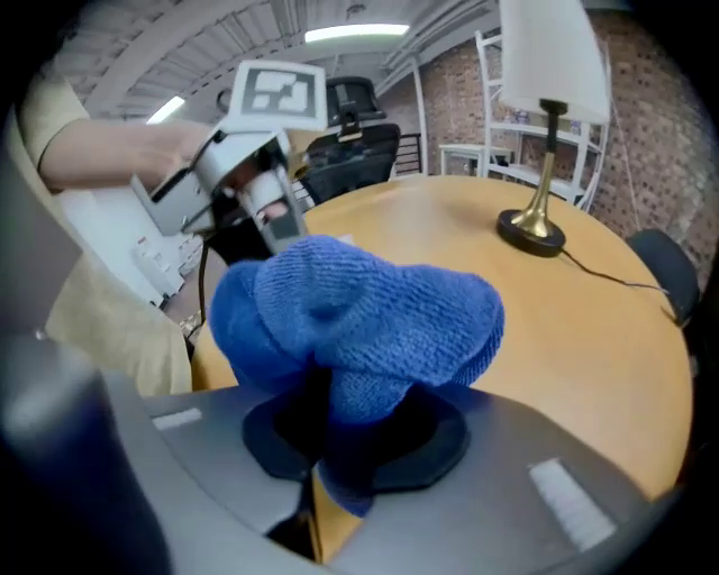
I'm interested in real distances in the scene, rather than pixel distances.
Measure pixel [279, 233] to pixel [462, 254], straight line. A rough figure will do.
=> 0.24 metres
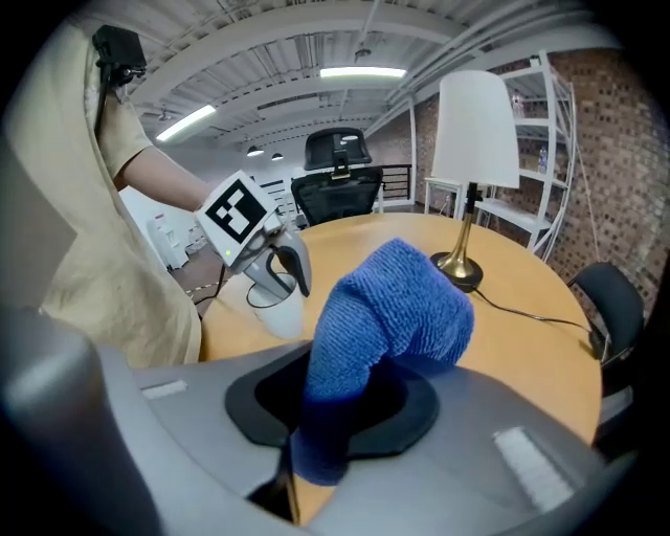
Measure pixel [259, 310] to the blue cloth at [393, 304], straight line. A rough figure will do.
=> 0.20 metres
